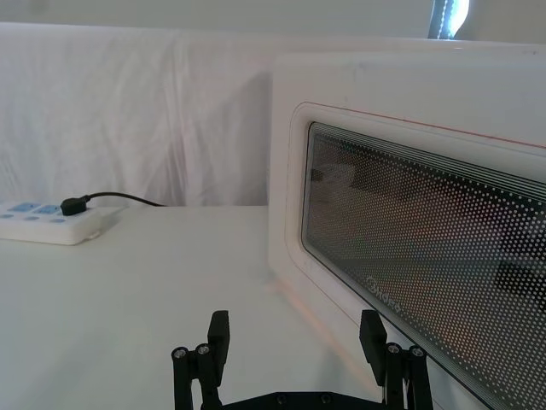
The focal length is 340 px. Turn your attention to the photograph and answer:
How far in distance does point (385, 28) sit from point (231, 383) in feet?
2.763

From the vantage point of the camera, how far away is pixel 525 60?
150mm

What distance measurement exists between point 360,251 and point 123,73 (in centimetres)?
53.0

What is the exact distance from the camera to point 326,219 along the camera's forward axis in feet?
1.017

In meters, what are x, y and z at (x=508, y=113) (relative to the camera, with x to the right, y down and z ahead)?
(0.108, -0.043, 0.155)

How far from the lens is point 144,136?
63.0 centimetres

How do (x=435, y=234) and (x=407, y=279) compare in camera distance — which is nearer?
(x=435, y=234)

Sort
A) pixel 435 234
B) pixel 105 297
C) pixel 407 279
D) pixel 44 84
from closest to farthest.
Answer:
pixel 435 234 → pixel 407 279 → pixel 105 297 → pixel 44 84

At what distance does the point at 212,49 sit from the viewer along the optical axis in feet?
1.939

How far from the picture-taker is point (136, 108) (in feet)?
2.002

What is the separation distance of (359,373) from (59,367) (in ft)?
0.832

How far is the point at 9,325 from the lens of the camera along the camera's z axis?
1.072 ft

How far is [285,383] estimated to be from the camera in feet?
0.899

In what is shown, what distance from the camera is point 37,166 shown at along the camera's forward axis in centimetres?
62.9

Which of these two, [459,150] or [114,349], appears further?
[114,349]

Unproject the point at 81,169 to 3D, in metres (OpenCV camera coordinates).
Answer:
(-0.370, -0.068, 0.639)

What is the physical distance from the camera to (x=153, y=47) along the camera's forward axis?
57.9 cm

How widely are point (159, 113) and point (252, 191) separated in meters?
0.231

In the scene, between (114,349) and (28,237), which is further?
(28,237)

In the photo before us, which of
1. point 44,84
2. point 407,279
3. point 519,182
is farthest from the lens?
point 44,84

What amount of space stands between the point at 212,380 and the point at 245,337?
0.604 feet

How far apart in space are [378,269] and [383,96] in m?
0.127

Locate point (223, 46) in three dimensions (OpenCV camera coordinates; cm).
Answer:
(-9.2, -27.9, 59.1)
